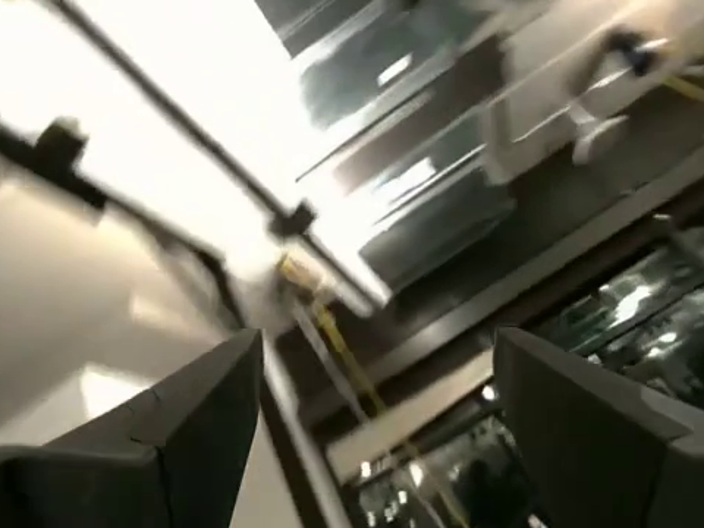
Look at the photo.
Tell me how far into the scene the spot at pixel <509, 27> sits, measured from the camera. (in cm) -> 246.2
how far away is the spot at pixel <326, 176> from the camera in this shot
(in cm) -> 260.8
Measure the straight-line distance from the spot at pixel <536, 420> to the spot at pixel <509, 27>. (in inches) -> 110.1
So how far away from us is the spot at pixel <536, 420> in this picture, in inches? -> 3.4
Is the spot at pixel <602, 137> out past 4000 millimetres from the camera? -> no
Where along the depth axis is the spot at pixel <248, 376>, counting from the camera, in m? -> 0.090
